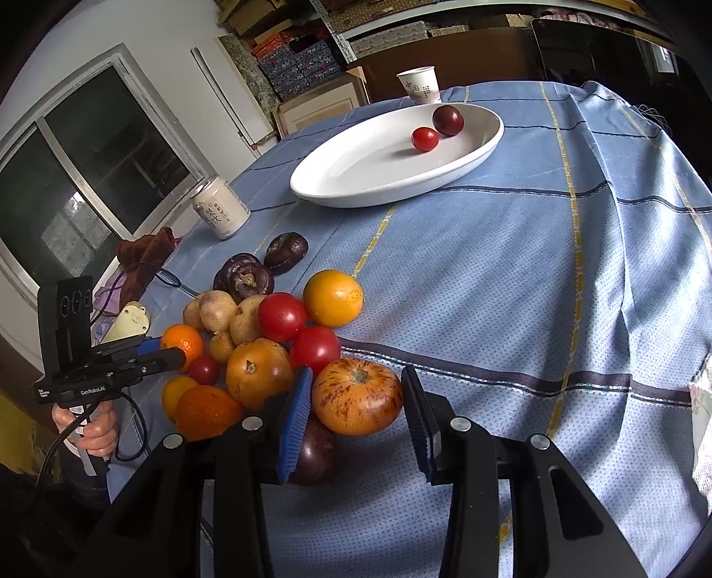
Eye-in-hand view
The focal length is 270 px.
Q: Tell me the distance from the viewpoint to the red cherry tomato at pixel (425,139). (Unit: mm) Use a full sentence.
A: The camera sees the red cherry tomato at pixel (425,139) at a depth of 257 millimetres.
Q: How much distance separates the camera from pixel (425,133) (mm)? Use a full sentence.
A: Relative to the camera, pixel (425,133) sits at a depth of 254 millimetres.
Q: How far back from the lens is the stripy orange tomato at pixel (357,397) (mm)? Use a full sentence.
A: The camera's distance to the stripy orange tomato at pixel (357,397) comes out to 111 millimetres.
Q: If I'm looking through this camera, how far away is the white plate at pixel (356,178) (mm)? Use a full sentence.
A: In this image, the depth of the white plate at pixel (356,178) is roughly 300 millimetres.
